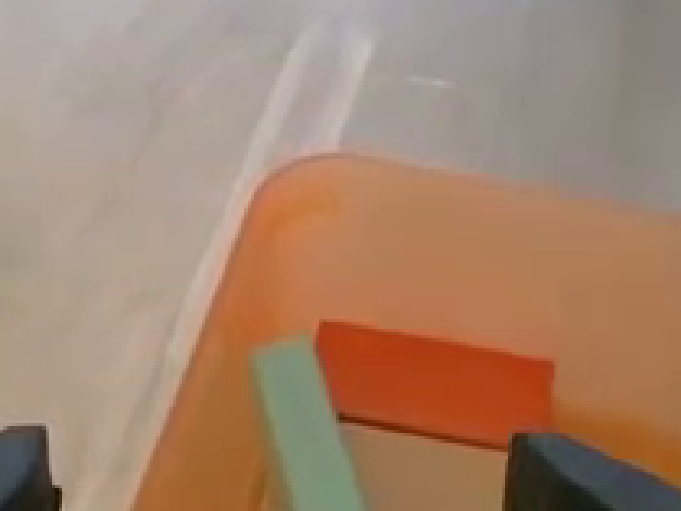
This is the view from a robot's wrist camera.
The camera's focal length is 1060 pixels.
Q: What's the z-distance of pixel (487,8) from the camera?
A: That's 0.392 meters.
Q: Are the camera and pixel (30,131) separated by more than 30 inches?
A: no
